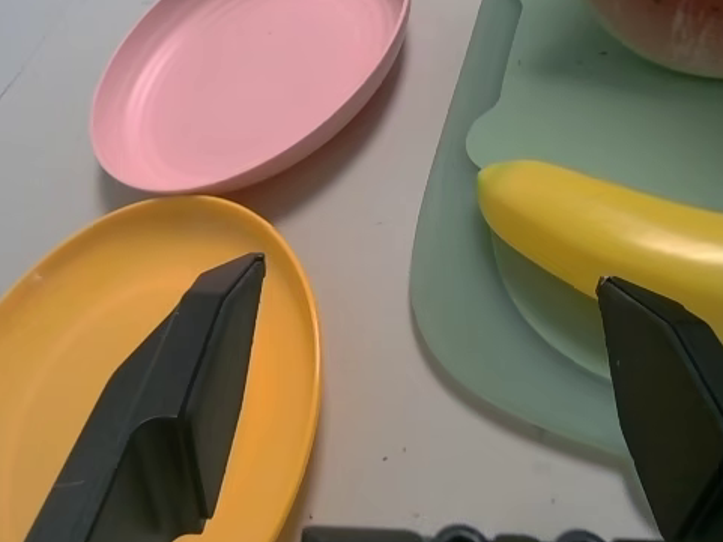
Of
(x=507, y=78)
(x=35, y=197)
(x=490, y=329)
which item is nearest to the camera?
(x=490, y=329)

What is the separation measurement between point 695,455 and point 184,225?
22.7 centimetres

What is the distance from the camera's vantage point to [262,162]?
0.826 ft

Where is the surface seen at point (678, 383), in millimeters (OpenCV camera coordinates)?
(49, 17, 90)

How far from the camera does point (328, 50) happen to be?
309mm

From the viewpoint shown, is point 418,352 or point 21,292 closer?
point 418,352

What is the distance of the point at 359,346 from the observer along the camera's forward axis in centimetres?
22.2

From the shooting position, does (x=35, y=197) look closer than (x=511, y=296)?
No

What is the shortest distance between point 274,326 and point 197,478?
0.459 ft

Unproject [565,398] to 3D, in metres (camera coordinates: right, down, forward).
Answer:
(0.062, 0.039, 0.179)

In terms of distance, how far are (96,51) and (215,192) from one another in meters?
0.222

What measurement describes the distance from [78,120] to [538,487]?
1.133 ft

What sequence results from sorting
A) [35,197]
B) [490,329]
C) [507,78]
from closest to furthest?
1. [490,329]
2. [507,78]
3. [35,197]

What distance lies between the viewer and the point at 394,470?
194 millimetres

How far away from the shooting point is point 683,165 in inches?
7.97

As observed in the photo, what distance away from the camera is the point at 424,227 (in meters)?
0.236

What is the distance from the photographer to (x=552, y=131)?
232 mm

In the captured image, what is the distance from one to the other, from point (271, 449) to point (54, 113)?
0.304m

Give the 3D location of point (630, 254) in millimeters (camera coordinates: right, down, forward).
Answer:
(73, -5, 157)

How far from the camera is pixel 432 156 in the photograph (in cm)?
25.4

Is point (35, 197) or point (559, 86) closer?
point (559, 86)

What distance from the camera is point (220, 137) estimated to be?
30.6 cm

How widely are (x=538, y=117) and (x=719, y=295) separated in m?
0.118
